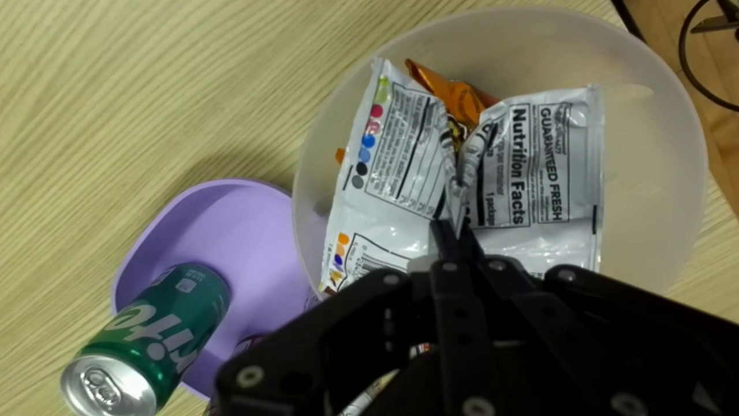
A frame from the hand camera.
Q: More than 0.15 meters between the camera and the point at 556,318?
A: No
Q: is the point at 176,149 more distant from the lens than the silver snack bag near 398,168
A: Yes
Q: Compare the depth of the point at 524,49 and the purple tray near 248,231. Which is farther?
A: The purple tray near 248,231
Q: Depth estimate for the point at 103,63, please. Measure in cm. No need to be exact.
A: 27 centimeters
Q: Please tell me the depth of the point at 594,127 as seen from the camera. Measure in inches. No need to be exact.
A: 6 inches
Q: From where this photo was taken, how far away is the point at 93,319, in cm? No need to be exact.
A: 35 centimeters
